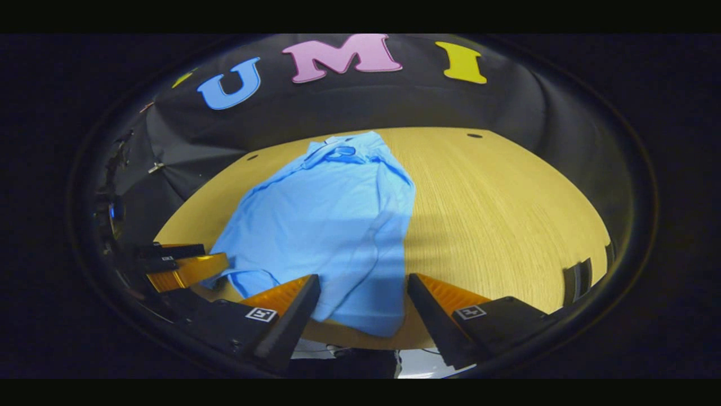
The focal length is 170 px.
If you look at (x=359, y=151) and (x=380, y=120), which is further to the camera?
(x=380, y=120)

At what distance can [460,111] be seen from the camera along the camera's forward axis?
0.46m

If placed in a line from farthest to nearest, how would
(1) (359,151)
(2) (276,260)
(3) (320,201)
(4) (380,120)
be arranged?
(4) (380,120) → (1) (359,151) → (3) (320,201) → (2) (276,260)

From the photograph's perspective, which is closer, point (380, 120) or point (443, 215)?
point (443, 215)

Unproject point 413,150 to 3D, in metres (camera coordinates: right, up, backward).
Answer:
(0.133, 0.190, -0.391)

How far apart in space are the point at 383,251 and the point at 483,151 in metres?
0.46

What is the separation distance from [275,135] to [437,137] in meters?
0.71

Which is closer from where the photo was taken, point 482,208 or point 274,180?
point 482,208

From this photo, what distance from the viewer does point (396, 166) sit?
1.039 feet

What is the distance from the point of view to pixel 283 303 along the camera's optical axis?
0.09 m

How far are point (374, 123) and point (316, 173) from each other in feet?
1.41

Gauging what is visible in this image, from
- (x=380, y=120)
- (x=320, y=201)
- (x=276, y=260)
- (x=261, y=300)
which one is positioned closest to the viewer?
(x=261, y=300)

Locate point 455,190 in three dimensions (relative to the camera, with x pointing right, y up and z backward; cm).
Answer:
(15.7, 4.8, -24.7)

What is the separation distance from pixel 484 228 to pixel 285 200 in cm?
33.5

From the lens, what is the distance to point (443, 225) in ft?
0.66

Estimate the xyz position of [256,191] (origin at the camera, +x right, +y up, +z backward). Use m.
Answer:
(-0.250, 0.068, -0.344)

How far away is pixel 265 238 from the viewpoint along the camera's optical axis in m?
0.23

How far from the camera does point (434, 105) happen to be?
1.537 feet

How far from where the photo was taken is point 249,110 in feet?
1.54

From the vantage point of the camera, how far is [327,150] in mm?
397

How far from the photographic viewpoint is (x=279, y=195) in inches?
12.48

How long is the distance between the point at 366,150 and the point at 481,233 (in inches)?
13.71

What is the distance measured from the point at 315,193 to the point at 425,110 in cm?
58.6
